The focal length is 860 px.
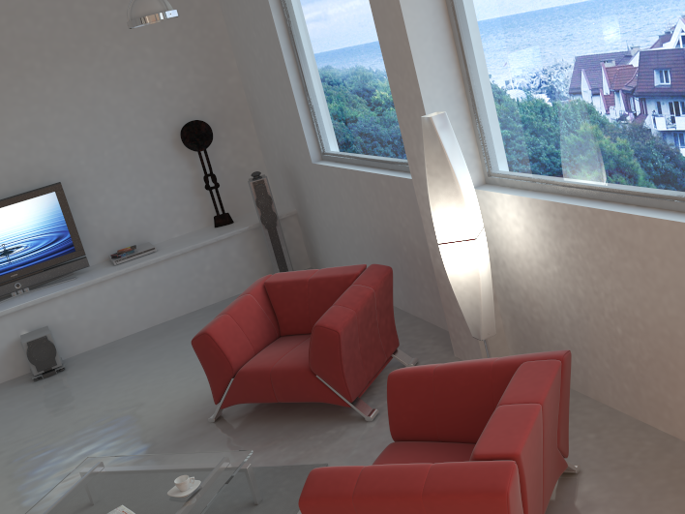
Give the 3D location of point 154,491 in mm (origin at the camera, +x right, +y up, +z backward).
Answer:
(-1001, -1245, -4639)

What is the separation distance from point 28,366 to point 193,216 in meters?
2.22

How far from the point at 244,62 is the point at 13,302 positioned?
10.6 ft

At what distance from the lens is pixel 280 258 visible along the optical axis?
28.1 feet

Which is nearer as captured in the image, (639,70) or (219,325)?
(639,70)

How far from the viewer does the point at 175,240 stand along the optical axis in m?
8.90

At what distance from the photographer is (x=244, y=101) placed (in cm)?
910

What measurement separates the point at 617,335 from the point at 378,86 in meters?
2.79

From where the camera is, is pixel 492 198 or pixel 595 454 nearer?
pixel 595 454

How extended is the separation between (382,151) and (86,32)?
354 centimetres

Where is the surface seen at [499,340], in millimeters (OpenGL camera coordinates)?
(1035, -546, -5642)

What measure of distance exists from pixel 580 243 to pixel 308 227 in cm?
446

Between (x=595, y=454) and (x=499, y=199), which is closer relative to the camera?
(x=595, y=454)

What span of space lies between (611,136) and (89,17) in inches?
233

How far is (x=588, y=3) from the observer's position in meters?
4.02

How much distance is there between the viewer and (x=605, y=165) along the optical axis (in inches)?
170

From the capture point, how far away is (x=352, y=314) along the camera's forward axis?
5426 millimetres

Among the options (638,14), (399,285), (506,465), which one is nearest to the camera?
(506,465)

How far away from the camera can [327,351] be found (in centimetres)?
531

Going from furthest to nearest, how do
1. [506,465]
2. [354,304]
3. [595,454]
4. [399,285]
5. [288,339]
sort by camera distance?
[399,285], [288,339], [354,304], [595,454], [506,465]

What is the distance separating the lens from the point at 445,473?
3.27m

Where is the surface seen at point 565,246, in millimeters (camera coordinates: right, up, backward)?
(1219, 58, -4663)

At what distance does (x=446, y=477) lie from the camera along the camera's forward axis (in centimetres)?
325
